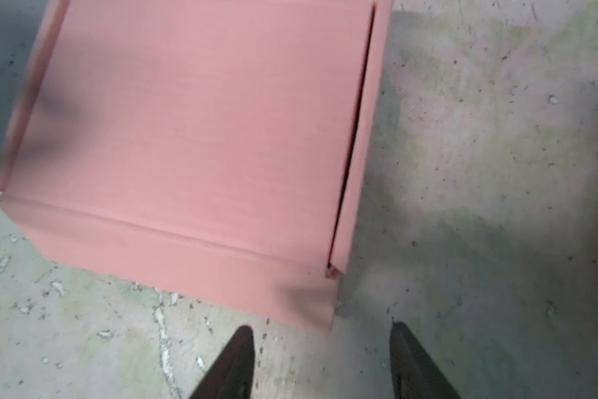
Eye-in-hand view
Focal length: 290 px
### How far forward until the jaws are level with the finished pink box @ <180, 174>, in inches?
1.6 inches in the pointing direction.

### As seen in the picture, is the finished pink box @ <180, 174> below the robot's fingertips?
No.

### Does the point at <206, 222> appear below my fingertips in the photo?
No.

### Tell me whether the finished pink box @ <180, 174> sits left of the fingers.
yes

